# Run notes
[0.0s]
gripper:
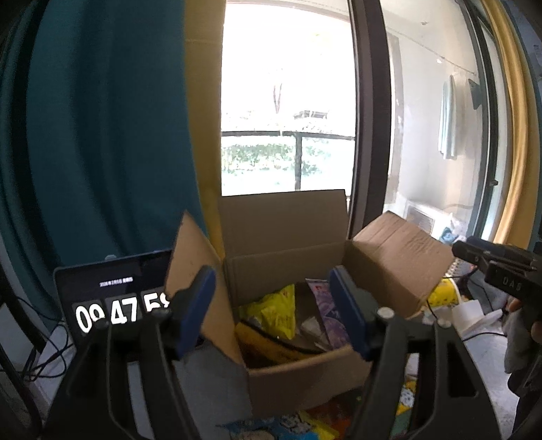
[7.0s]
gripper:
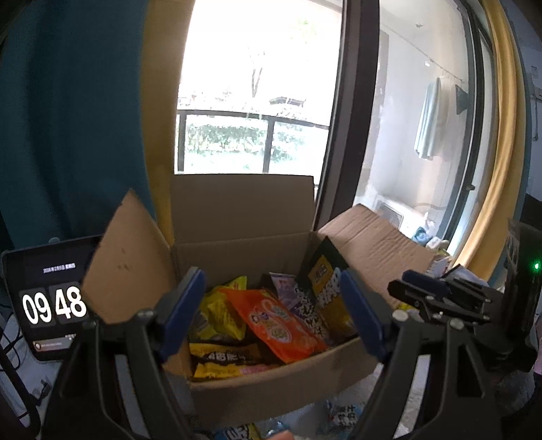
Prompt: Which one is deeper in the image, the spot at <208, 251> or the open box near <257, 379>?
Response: The spot at <208, 251>

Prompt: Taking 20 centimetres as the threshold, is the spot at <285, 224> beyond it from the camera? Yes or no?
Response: Yes

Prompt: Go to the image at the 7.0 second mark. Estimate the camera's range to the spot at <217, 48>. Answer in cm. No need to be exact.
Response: 121 centimetres

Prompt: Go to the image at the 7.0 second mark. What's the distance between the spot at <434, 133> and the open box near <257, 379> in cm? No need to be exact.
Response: 176 centimetres

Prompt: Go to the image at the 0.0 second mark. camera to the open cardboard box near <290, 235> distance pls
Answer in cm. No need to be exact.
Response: 41 centimetres

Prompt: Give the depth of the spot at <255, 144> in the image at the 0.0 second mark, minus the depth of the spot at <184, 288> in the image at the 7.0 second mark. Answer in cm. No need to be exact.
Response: 167 centimetres

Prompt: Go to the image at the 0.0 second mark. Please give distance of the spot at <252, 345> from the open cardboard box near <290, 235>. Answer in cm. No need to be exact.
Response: 23 centimetres

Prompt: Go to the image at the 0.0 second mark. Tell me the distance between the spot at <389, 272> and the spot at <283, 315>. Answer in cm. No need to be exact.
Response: 20 centimetres

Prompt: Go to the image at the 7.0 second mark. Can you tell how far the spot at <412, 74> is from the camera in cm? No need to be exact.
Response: 123 centimetres

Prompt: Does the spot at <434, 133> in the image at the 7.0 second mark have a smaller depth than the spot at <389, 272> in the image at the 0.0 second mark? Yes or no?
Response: No

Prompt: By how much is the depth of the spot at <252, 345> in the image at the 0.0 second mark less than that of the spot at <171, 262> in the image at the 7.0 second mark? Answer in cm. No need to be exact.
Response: 7 centimetres

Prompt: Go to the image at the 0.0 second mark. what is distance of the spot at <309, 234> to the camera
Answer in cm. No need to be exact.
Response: 42 centimetres

